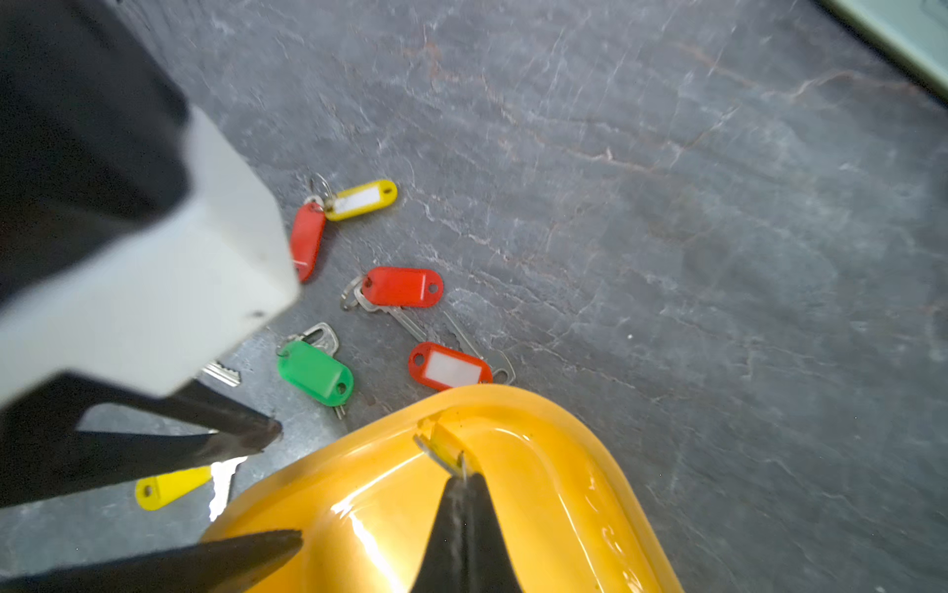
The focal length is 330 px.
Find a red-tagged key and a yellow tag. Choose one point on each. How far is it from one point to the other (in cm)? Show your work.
Red-tagged key: pixel (393, 287), depth ≈ 19.8 cm
Yellow tag: pixel (367, 198), depth ≈ 21.3 cm
Difference across the image ≈ 5.7 cm
Depth difference = 21.3 - 19.8 = 1.5 cm
Straight-line distance = sqrt(difference across the image^2 + depth difference^2) = sqrt(5.7^2 + 1.5^2) = 5.9 cm
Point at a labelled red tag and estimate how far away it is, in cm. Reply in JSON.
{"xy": [311, 217], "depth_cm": 21.1}
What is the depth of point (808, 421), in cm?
16.2
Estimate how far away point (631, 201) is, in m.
0.200
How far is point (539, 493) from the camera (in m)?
0.161
